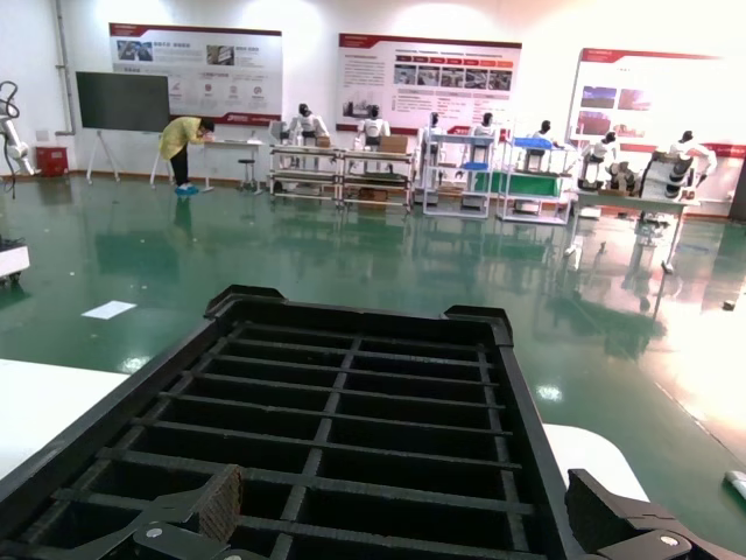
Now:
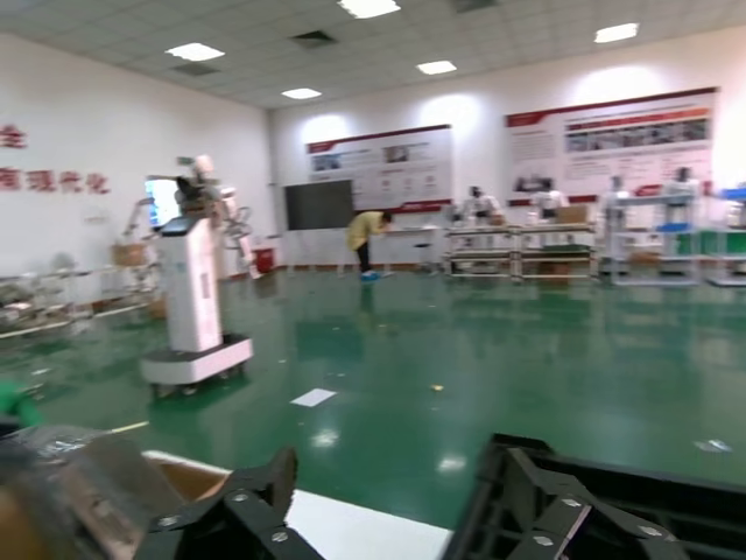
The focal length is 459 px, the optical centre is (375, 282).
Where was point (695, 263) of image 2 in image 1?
[488, 199]
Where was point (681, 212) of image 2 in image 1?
[482, 153]
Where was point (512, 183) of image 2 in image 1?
[342, 107]
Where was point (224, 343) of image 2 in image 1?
out of view
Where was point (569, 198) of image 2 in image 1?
[392, 129]
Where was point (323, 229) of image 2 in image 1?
[131, 131]
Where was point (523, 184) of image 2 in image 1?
[353, 110]
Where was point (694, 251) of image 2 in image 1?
[488, 189]
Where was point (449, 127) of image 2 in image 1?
[281, 35]
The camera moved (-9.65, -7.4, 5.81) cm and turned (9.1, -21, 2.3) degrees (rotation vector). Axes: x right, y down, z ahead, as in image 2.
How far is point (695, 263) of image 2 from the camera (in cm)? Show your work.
Match in image 1: (488, 199)
Lens distortion: small
With the camera's turn undone = (488, 199) rotated by (-9.1, 21, -2.3) degrees = (687, 257)
Parallax in x = 687 - 695 = -8 px, too small to triangulate
Depth: about 516.7 cm
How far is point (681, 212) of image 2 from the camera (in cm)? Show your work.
Match in image 1: (482, 153)
Lens distortion: small
With the camera's turn undone = (482, 153) rotated by (-9.1, 21, -2.3) degrees = (673, 206)
Parallax in x = 673 - 681 = -8 px, too small to triangulate
Depth: about 540.4 cm
